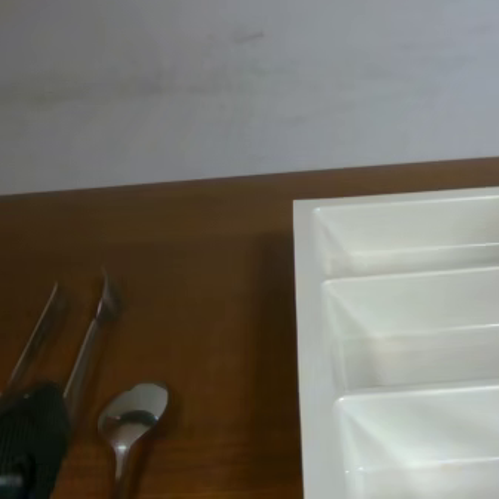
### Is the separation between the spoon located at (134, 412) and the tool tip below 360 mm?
yes

